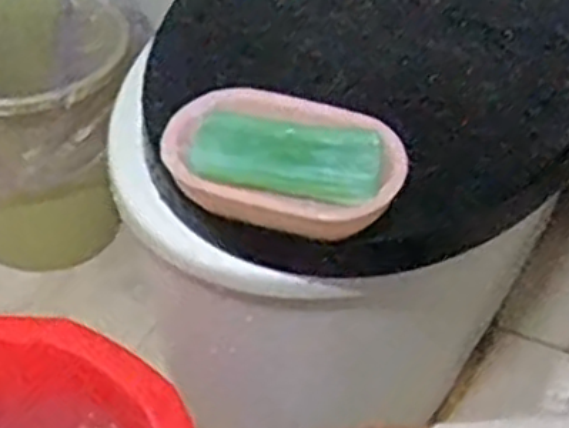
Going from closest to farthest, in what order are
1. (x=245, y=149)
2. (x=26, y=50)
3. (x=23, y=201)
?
(x=245, y=149)
(x=23, y=201)
(x=26, y=50)

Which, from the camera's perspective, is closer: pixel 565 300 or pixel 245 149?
pixel 245 149

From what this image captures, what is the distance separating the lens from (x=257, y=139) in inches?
23.25

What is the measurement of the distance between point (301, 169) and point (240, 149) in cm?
4.2

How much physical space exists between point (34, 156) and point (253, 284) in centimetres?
49.7

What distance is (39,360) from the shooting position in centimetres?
61.5

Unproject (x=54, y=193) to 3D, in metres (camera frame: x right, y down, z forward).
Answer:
(-0.253, -0.023, 1.044)

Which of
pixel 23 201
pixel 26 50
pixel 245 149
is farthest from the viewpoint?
pixel 26 50

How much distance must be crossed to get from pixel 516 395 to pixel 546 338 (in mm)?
112

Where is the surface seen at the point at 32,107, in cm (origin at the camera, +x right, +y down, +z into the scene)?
(-25.9, -10.9, 97.7)

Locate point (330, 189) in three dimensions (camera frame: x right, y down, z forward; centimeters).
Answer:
(2.8, -1.5, 55.8)

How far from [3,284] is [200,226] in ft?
2.034

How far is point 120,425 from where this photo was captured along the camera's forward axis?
23.44 inches

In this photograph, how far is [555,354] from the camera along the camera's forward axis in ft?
3.483

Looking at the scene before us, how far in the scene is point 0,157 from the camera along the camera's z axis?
1.011 meters

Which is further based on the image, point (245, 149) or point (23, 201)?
point (23, 201)

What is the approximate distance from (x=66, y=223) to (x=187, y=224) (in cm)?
47.3

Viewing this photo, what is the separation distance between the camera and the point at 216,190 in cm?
56.4

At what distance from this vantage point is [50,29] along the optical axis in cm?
115.9

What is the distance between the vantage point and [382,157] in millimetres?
571

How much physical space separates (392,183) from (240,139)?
102mm

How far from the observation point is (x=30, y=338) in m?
0.616
